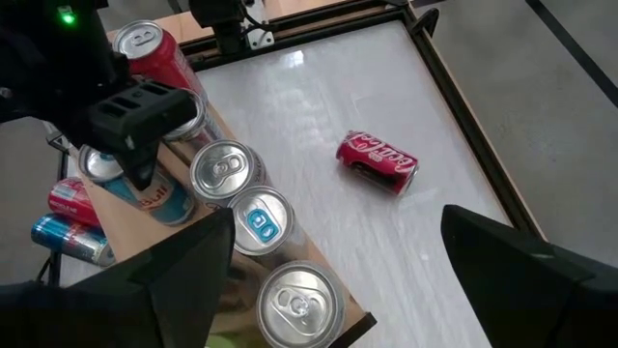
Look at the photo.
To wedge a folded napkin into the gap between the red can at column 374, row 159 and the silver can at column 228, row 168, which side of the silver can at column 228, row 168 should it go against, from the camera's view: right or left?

right

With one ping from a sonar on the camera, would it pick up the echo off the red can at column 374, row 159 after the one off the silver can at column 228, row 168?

yes

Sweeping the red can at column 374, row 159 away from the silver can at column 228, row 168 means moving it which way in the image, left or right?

right

